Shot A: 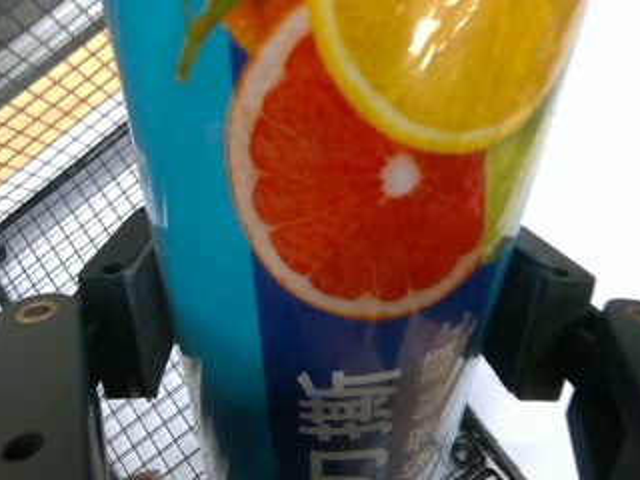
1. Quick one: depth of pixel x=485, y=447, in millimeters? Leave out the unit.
269
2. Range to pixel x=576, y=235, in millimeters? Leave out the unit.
284
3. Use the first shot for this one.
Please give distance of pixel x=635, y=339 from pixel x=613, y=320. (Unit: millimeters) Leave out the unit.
4
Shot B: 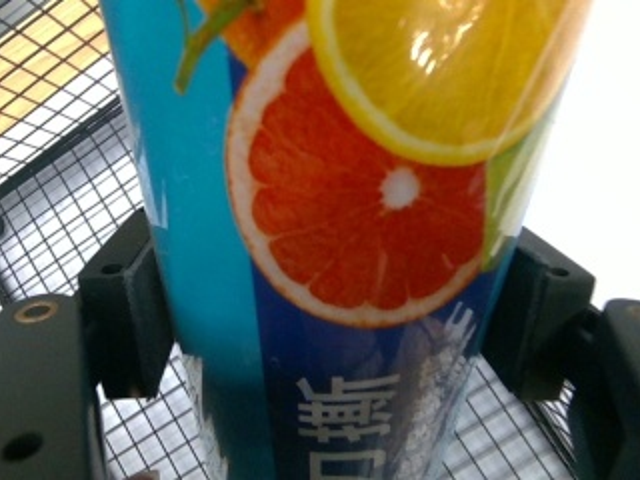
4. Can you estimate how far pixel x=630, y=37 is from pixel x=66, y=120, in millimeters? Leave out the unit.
280
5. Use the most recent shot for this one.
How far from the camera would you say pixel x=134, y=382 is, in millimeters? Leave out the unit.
79
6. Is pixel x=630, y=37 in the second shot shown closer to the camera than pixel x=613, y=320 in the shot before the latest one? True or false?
False
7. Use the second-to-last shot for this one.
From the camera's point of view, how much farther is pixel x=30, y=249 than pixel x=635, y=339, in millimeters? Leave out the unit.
217
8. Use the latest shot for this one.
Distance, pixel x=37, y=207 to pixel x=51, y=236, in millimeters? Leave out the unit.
18
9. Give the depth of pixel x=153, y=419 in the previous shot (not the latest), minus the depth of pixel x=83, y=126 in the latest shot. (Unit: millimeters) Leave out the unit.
48
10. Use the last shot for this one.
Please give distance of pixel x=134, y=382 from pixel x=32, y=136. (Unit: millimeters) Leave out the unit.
200
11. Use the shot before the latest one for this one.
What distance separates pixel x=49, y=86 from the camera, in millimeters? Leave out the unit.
298
